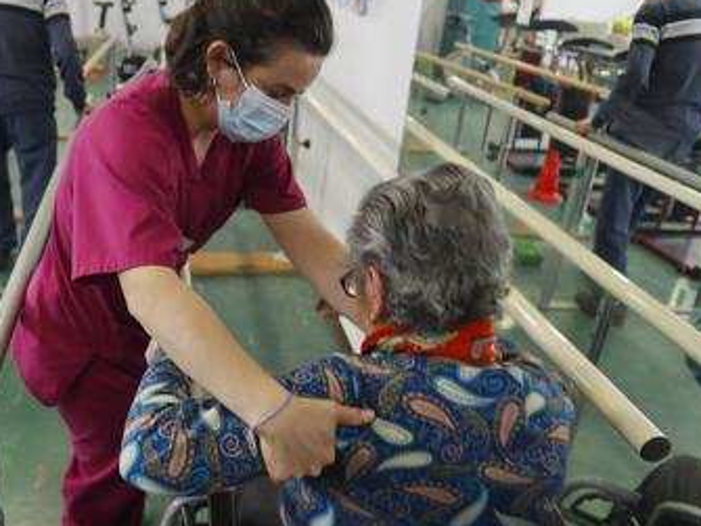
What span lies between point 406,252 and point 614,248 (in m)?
2.48

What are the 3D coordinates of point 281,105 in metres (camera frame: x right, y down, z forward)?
(-0.11, -0.24, 1.09)

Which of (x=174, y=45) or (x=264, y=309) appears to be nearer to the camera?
(x=174, y=45)

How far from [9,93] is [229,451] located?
2.80 m

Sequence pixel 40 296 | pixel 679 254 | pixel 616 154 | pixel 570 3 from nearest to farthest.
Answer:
pixel 40 296, pixel 616 154, pixel 570 3, pixel 679 254

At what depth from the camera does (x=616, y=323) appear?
11.3ft

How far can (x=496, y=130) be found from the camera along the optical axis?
245 inches

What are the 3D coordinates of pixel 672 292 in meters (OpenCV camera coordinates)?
(1.59, 0.14, 3.95)

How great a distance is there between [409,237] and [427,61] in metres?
2.09

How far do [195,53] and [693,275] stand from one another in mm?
3682

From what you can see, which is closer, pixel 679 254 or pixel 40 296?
pixel 40 296

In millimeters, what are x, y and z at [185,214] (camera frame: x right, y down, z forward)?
(-274, -80, 1184)

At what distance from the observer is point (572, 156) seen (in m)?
5.52

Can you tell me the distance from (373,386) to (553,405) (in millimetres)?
196

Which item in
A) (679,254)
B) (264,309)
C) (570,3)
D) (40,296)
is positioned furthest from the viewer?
(679,254)

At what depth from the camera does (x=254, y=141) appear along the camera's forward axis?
1.18 metres

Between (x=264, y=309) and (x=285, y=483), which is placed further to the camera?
(x=264, y=309)

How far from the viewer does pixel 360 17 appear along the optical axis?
315 cm

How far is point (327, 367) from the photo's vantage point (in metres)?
0.80

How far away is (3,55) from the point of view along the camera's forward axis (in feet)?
9.81

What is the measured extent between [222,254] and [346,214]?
2.40 ft

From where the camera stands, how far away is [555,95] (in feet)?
14.4

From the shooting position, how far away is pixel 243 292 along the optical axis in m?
3.49
